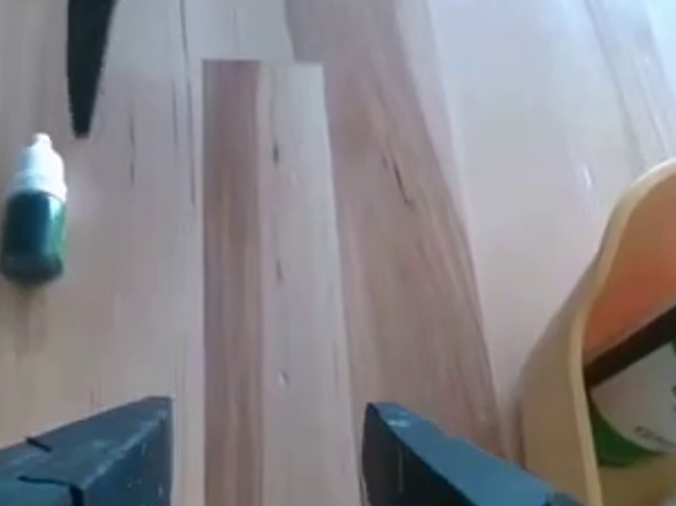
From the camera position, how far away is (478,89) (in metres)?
0.288

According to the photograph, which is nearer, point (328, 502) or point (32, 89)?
point (328, 502)

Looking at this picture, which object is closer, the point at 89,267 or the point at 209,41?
the point at 89,267

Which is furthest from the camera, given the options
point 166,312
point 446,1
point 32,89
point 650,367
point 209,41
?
point 446,1

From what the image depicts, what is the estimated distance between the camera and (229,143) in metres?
0.254

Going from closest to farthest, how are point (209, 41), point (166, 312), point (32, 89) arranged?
point (166, 312) < point (32, 89) < point (209, 41)

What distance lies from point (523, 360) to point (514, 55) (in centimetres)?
12.4

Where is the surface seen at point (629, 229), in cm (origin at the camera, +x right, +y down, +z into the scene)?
(6.5, -0.5, 18.3)

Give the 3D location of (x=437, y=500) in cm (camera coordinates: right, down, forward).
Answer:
(1.1, 2.7, 8.2)

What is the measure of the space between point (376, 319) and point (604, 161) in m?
0.108

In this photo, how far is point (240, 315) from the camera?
226 millimetres

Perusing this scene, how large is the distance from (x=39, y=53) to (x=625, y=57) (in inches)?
8.67

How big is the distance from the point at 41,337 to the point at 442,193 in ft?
0.461

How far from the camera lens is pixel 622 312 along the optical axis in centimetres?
21.8

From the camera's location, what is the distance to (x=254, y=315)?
227 millimetres

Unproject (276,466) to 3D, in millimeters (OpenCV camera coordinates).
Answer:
(-18, 61, 206)

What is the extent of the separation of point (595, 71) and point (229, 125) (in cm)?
14.2

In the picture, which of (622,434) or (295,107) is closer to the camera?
(622,434)

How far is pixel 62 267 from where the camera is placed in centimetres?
21.5

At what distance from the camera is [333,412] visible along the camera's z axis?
0.218m

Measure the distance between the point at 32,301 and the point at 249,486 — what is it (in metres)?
0.086

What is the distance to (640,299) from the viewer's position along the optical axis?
21.8 cm

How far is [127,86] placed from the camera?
0.257 m
